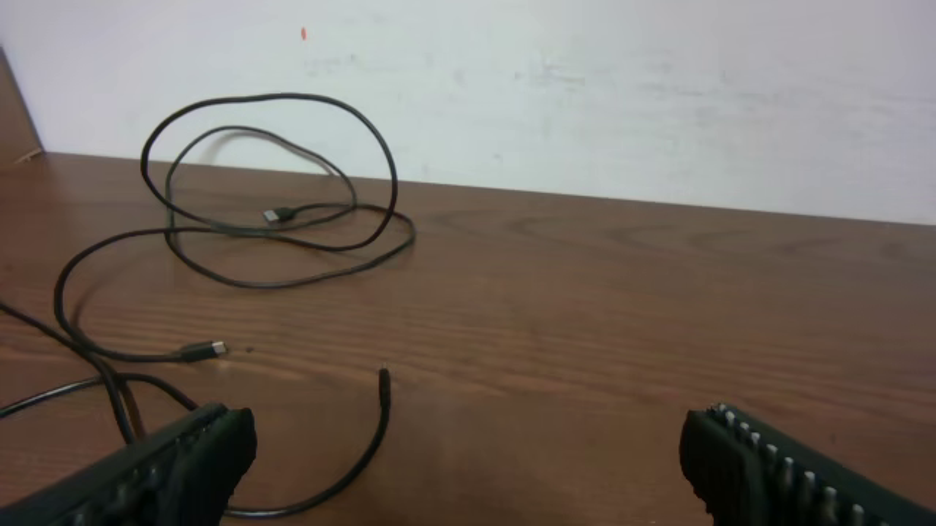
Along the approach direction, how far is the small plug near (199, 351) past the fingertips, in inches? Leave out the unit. 7.6
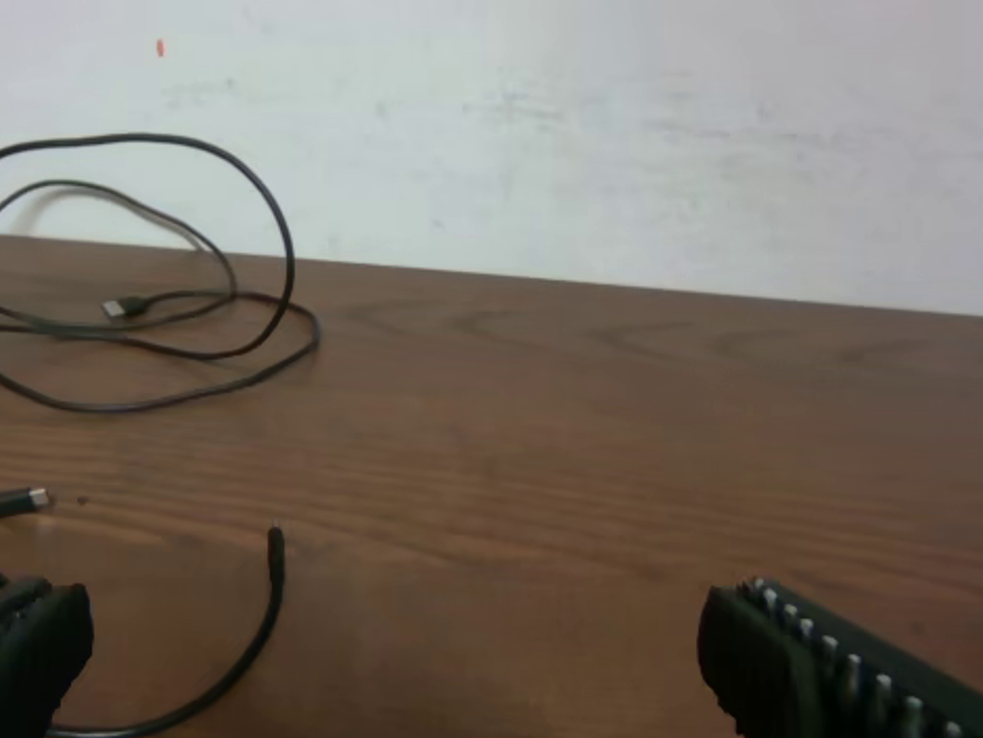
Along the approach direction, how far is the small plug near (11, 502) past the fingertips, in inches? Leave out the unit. 7.6
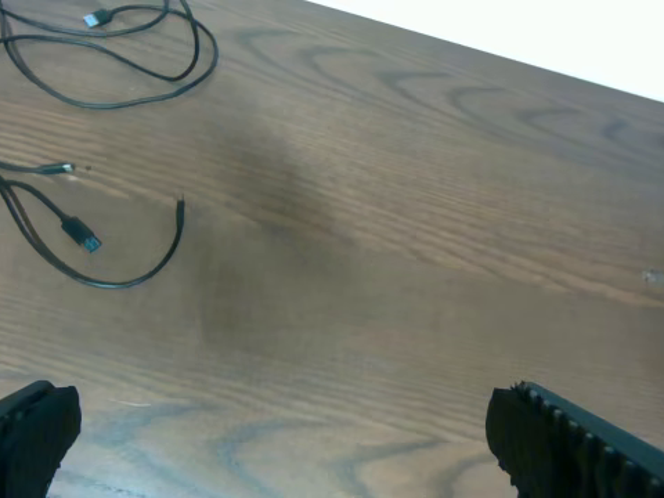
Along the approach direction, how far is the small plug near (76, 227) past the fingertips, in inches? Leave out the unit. 12.7
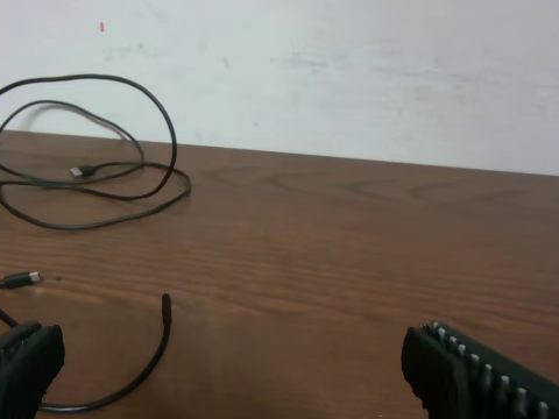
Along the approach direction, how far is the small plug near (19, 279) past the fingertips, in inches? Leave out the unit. 7.6
